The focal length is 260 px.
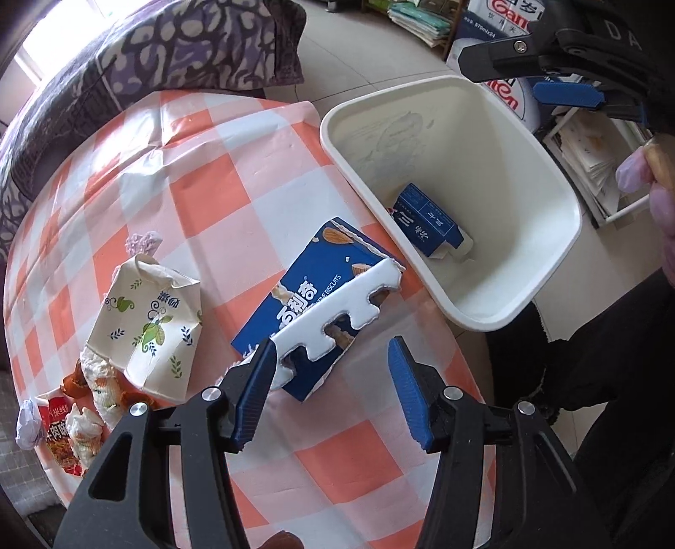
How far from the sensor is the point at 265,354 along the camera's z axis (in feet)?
0.330

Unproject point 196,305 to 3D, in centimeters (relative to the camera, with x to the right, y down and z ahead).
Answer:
(-8.2, 1.6, 14.1)

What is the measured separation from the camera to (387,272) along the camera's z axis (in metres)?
0.129

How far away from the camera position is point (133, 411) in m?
0.058

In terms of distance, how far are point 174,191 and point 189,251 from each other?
2.21 inches

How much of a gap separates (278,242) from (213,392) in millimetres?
115

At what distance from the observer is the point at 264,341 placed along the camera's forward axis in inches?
4.18

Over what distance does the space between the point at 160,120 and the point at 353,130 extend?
0.221 meters

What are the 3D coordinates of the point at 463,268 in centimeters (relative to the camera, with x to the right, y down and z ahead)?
(22.7, -2.0, 41.1)

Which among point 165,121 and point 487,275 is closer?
point 165,121

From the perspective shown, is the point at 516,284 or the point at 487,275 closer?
the point at 516,284

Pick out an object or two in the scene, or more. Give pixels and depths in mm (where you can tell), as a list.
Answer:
- blue biscuit box [314,304]: 135 mm
- white bin [556,236]
- checked worktop [202,186]: 176 mm

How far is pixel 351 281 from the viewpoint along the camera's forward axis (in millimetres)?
130

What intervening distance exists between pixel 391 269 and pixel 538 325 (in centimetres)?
41.5

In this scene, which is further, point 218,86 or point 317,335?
point 218,86

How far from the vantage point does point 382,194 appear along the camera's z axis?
394 mm

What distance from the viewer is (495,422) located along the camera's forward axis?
0.063 metres

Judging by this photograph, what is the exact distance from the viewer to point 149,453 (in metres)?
0.048
